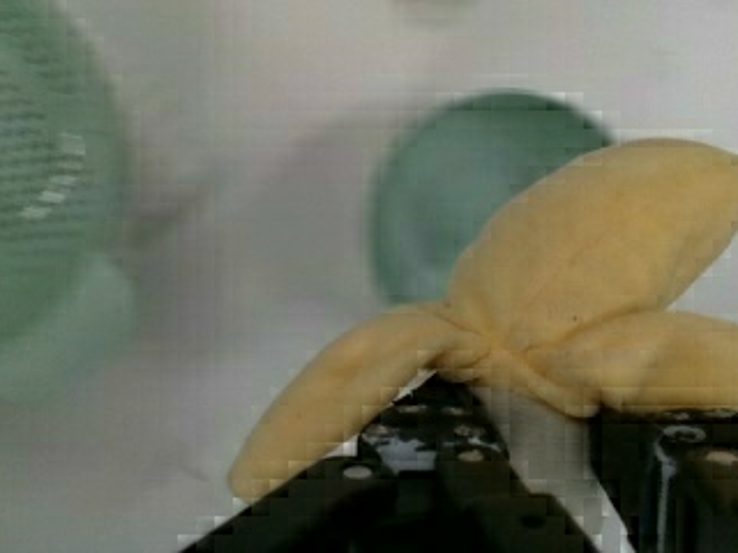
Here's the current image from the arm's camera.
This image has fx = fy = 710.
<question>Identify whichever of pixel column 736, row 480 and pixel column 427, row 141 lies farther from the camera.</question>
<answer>pixel column 427, row 141</answer>
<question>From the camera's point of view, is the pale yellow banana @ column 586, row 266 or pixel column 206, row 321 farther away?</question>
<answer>pixel column 206, row 321</answer>
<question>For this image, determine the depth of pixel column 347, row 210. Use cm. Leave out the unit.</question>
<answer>36.7</answer>
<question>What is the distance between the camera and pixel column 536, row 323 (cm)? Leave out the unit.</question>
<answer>14.8</answer>
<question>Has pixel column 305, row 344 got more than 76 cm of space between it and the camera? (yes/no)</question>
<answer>No.</answer>
